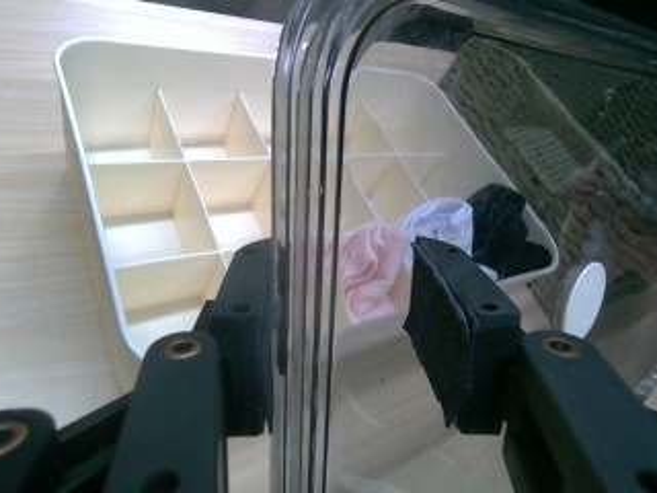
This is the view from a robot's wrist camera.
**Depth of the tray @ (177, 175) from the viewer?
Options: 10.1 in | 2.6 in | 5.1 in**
10.1 in

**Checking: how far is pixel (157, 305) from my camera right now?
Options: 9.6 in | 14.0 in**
9.6 in

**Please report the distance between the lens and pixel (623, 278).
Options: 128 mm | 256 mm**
256 mm

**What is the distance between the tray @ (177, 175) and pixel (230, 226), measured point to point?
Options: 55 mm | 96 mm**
55 mm

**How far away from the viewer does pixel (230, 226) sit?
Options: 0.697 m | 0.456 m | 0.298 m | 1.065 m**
0.298 m

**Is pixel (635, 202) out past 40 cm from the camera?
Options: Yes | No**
No

